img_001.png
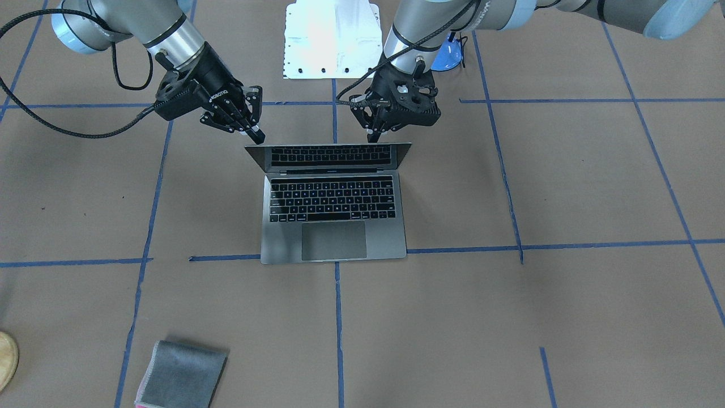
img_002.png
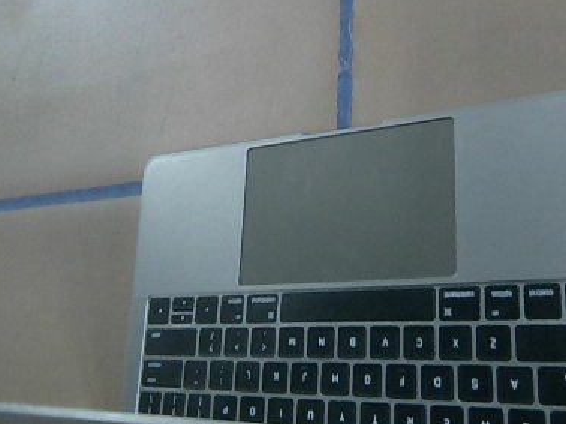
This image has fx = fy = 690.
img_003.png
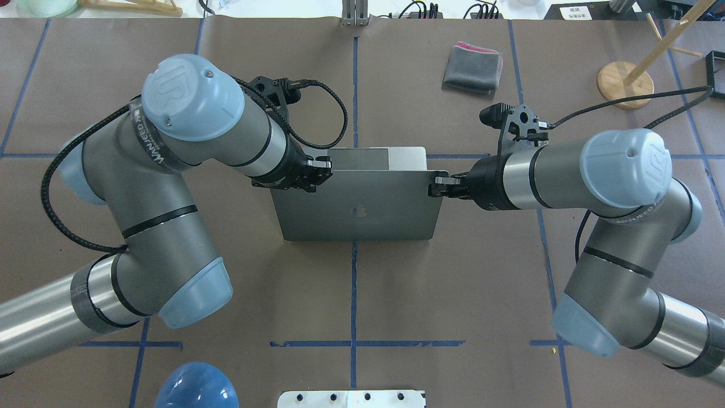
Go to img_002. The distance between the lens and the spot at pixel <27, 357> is 52 cm.
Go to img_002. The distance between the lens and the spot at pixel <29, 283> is 53 cm.
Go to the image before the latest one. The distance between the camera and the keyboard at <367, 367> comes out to 36 cm.
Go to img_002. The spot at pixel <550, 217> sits 32 cm from the camera.
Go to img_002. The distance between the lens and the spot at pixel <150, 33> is 52 cm.
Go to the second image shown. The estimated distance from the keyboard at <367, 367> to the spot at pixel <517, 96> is 16 cm.
